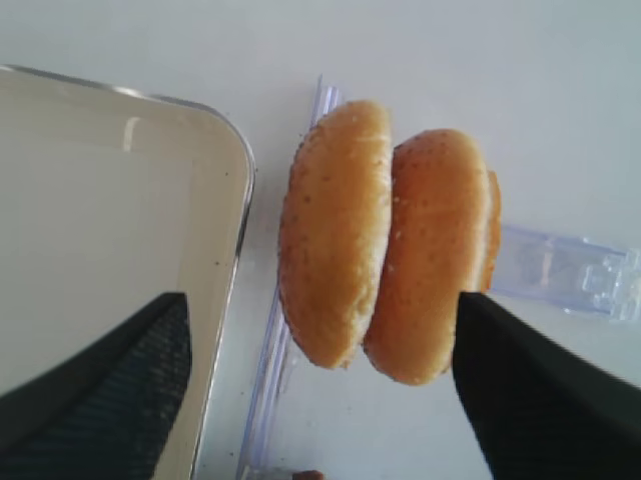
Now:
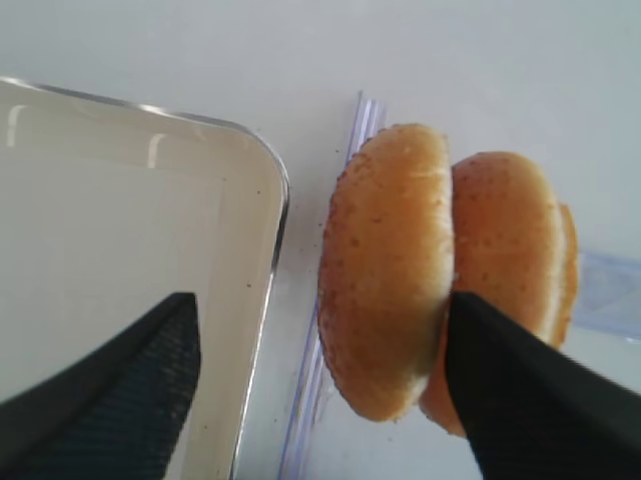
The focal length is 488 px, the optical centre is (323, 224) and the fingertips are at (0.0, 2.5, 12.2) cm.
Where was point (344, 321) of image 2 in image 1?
[297, 271]
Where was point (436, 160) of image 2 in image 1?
[379, 128]
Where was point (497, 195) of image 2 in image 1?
[434, 163]
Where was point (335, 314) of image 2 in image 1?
[290, 267]
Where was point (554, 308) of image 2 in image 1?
[480, 258]
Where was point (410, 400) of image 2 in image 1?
[355, 339]
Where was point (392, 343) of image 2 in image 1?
[337, 285]
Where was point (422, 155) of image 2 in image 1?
[367, 124]
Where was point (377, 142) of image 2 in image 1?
[330, 115]
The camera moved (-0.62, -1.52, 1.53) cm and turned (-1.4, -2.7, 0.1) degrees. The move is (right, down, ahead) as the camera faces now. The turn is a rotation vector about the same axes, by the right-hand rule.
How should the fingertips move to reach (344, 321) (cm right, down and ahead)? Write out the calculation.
Match in image 1: (297, 271)
Lens distortion: small
Corrected for the turn = (297, 271) rotated by (1.4, 2.7, -0.1) degrees = (320, 259)
Shift in y = 259 − 321 = -62 px
Pixels from centre = 259 − 224 = 35 px
Depth = (focal length × move down − pixels from centre × move ahead) / shift = (488 × (-1.52) − 35 × 1.53) / (-62) = (-741.76 − 53.55) / (-62) = -795.31 / (-62) = 12.8 cm
Right of the camera = (x − centre x) × depth / focal length = (344 − 323) × 12.8 / 488 = 0.6 cm
Down from the camera = (y − centre y) × depth / focal length = (321 − 224) × 12.8 / 488 = 2.5 cm
From the fingertips = (right, down, depth) − fingertips = (0.6, 2.5, 12.8) − (0.0, 2.5, 12.2) = (0.6, 0.0, 0.6) cm
Between the fingers? yes
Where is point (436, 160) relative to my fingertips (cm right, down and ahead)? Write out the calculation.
Match in image 1: (379, 128)
Lens distortion: small
Corrected for the turn = (379, 128) rotated by (1.4, 2.7, -0.1) degrees = (403, 115)
Shift in y = 115 − 160 = -45 px
Pixels from centre = 115 − 224 = -109 px
Depth = (focal length × move down − pixels from centre × move ahead) / shift = (488 × (-1.52) − (-109) × 1.53) / (-45) = (-741.76 − (-166.77)) / (-45) = -574.99 / (-45) = 12.8 cm
Right of the camera = (x − centre x) × depth / focal length = (436 − 323) × 12.8 / 488 = 3.0 cm
Down from the camera = (y − centre y) × depth / focal length = (160 − 224) × 12.8 / 488 = -1.7 cm
From the fingertips = (right, down, depth) − fingertips = (3.0, -1.7, 12.8) − (0.0, 2.5, 12.2) = (3.0, -4.2, 0.6) cm
Between the fingers? no
